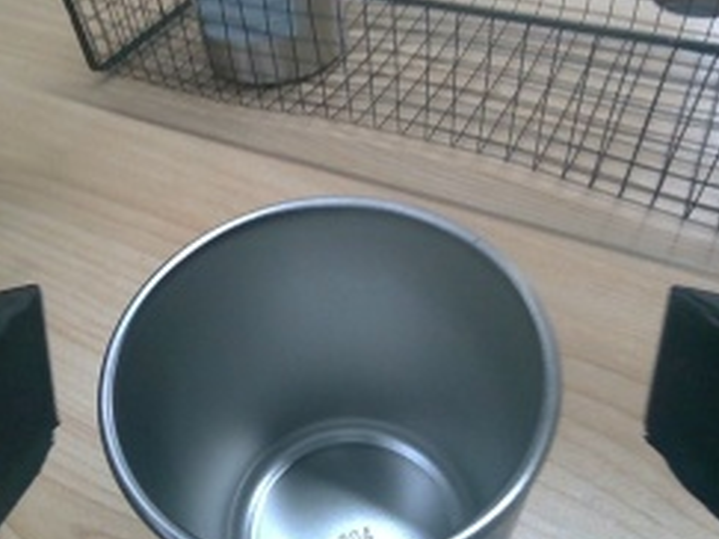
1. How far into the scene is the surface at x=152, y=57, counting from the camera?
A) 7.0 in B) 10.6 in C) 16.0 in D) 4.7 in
C
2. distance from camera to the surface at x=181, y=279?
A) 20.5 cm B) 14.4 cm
B
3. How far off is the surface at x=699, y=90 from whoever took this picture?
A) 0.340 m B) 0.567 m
A
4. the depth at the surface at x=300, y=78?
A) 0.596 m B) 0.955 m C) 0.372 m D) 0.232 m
C
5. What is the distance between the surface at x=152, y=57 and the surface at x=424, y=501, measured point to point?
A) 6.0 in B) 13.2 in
B
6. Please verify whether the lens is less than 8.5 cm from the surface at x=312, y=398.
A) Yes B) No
B
